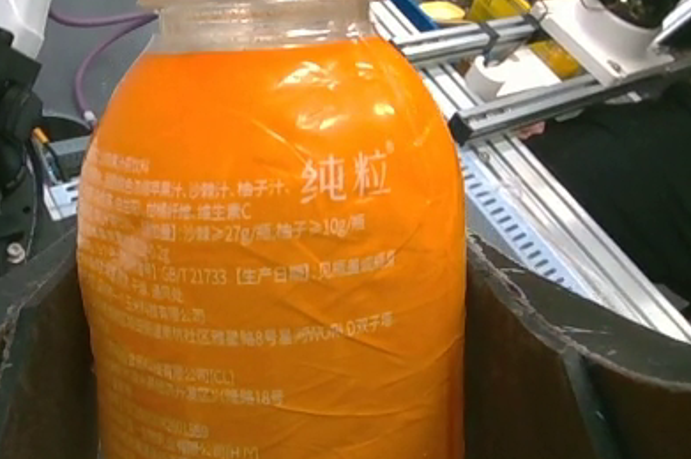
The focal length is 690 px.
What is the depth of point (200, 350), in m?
0.08
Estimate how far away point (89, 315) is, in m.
0.11
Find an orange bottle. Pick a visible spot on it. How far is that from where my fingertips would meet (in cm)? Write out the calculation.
Where the fingertips would meet: at (278, 230), depth ≈ 14.9 cm
Orange bottle: at (271, 232), depth ≈ 9.4 cm
Forward = object depth − fingertip depth = 9.4 − 14.9 = -5.5 cm
Right of the fingertips ≈ 0.0 cm
Down from the fingertips ≈ -0.6 cm
Total distance = √(forward² + right² + down²) = √((-5.5)² + 0.0² + (-0.6)²) = 5.5 cm
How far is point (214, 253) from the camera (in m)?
0.10
